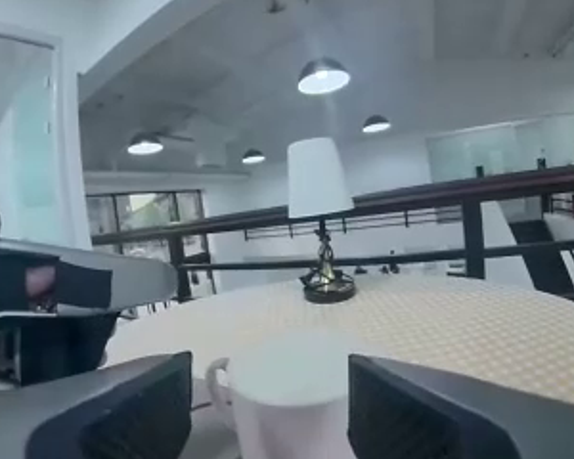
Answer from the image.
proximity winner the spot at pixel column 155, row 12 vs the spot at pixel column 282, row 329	the spot at pixel column 282, row 329
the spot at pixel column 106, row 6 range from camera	1.5 metres
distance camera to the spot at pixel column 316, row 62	2.4 metres
